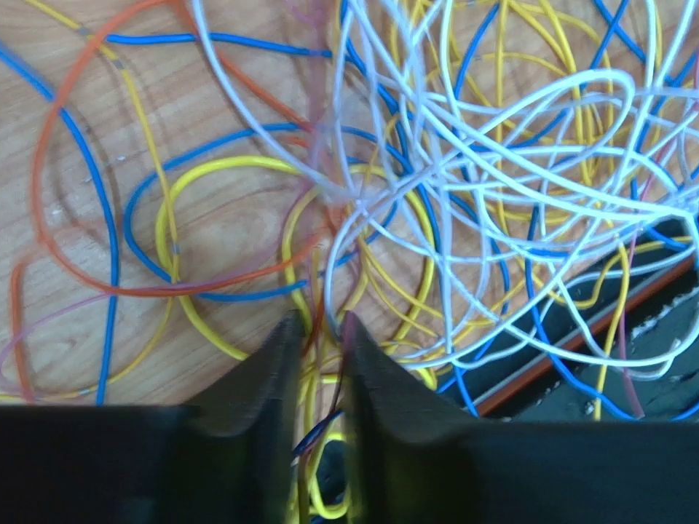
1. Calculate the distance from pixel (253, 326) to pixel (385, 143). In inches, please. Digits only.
2.8
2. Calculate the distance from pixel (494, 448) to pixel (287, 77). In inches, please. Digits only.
5.1
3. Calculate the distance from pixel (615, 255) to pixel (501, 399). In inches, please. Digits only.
2.9
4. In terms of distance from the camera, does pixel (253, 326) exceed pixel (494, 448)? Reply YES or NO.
YES
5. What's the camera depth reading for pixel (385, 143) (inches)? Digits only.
6.0
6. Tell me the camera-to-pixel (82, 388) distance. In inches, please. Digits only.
5.5
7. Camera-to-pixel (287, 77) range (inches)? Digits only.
5.5
